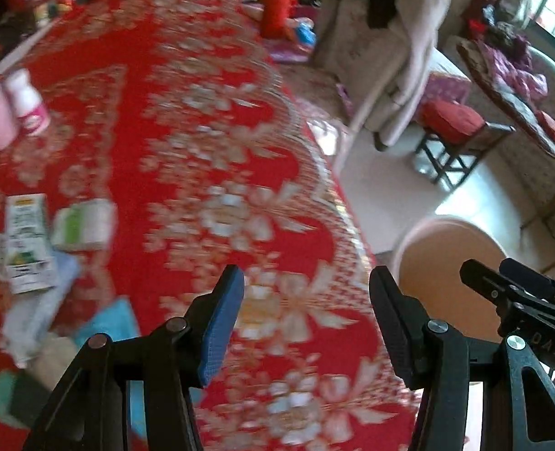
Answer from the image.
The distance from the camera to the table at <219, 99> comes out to 378 mm.
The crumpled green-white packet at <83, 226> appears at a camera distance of 236 mm.
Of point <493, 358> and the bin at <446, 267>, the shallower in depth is point <493, 358>.
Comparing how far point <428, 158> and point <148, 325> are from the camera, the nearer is point <148, 325>.
